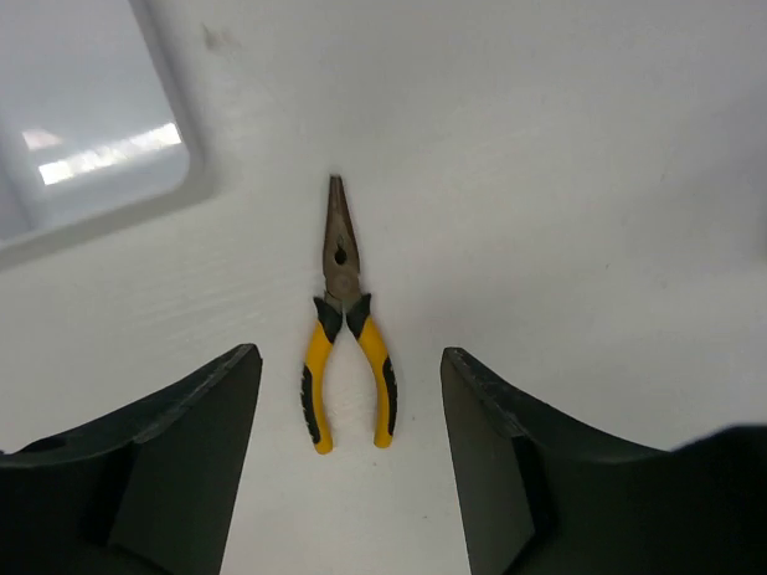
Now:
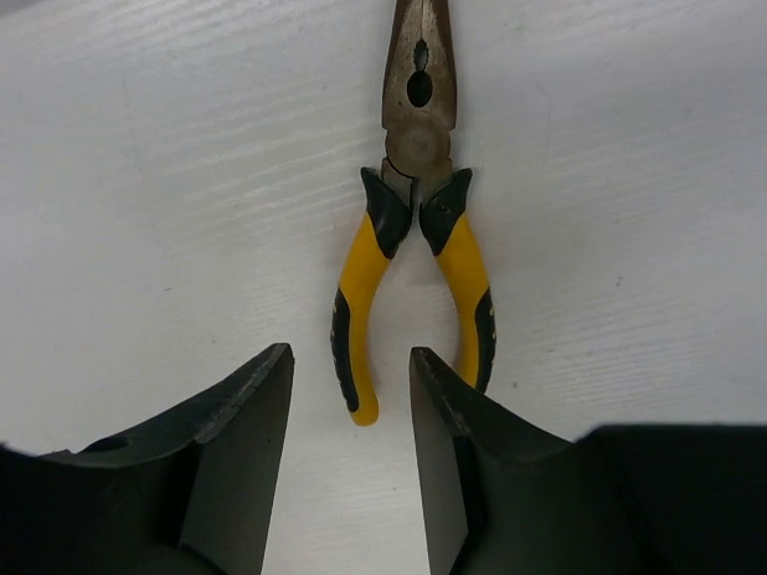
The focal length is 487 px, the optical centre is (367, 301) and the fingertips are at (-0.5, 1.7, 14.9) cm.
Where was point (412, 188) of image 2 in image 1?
[341, 305]
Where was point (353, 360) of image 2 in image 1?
[315, 408]
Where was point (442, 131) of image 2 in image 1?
[353, 275]
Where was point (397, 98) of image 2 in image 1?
[330, 261]
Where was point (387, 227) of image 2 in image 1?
[330, 325]
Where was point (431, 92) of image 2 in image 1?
[346, 258]
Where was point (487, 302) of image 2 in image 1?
[388, 363]
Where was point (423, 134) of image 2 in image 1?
[344, 277]
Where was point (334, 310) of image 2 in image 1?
[303, 378]
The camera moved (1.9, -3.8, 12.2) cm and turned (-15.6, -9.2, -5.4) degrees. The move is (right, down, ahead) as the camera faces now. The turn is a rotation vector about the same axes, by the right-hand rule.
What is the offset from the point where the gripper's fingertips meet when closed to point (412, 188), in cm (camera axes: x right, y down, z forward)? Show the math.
Same point in image 1: (341, 305)
Lens distortion: small
Corrected for the turn = (341, 305) rotated by (15.6, 9.2, 5.4) degrees = (426, 170)
Shift in y = 170 - 188 = -18 px
Pixels from centre = 170 - 301 = -131 px
Depth = (focal length * move down - pixels from centre * move ahead) / shift = (487 * (-3.8) - (-131) * 12.2) / (-18) = (-1850.6 - (-1598.2)) / (-18) = -252.4 / (-18) = 14.0 cm
Right of the camera = (x - centre x) * depth / focal length = (412 - 367) * 14.0 / 487 = 1.3 cm
Down from the camera = (y - centre y) * depth / focal length = (188 - 301) * 14.0 / 487 = -3.2 cm
Offset = (right, down, depth) - fingertips = (1.3, -3.2, 14.0) - (-0.5, 1.7, 14.9) = (1.8, -4.9, -0.9) cm
If I closed now, would that point be between the fingertips? no
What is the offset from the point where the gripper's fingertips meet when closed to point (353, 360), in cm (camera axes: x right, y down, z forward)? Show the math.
Same point in image 1: (315, 408)
Lens distortion: small
Corrected for the turn = (315, 408) rotated by (15.6, 9.2, 5.4) degrees = (391, 272)
Shift in y = 272 - 360 = -88 px
Pixels from centre = 272 - 301 = -29 px
Depth = (focal length * move down - pixels from centre * move ahead) / shift = (487 * (-3.8) - (-29) * 12.2) / (-88) = (-1850.6 - (-353.8)) / (-88) = -1496.8 / (-88) = 17.0 cm
Right of the camera = (x - centre x) * depth / focal length = (353 - 367) * 17.0 / 487 = -0.5 cm
Down from the camera = (y - centre y) * depth / focal length = (360 - 301) * 17.0 / 487 = 2.1 cm
Offset = (right, down, depth) - fingertips = (-0.5, 2.1, 17.0) - (-0.5, 1.7, 14.9) = (0.0, 0.4, 2.1) cm
If I closed now, would that point be between the fingertips? no
